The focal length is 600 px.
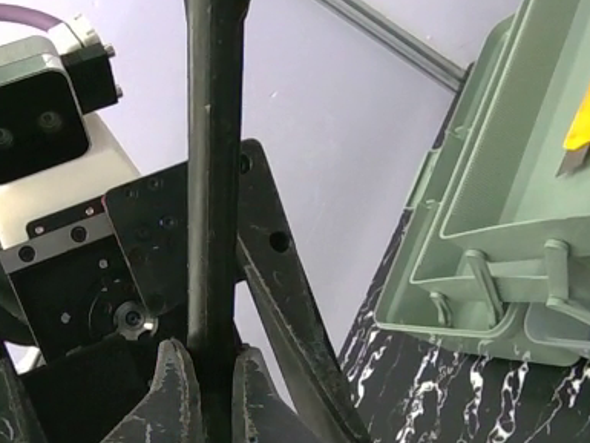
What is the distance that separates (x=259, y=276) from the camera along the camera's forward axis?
0.195m

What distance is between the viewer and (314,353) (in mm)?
175

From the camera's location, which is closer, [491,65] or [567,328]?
[567,328]

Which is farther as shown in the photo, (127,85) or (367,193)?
(367,193)

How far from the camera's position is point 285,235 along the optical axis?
0.678 feet

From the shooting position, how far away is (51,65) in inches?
7.75

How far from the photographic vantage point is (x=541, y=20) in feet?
1.660

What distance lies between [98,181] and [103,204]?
1.1 cm

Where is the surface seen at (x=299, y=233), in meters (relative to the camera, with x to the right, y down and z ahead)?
(0.006, 0.021, 1.006)

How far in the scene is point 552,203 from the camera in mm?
427

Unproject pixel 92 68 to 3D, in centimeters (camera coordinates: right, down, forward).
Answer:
(-7.0, -5.3, 20.5)

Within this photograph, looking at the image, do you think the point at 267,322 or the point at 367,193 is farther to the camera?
the point at 367,193

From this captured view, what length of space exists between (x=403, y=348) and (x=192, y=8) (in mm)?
764

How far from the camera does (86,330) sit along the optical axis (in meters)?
0.215

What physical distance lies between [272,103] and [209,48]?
0.899 meters

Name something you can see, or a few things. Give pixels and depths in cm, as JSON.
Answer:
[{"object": "grey-green toolbox", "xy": [560, 100], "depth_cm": 47.9}]

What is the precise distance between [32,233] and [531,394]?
53.8cm

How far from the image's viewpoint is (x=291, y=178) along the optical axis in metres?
1.005
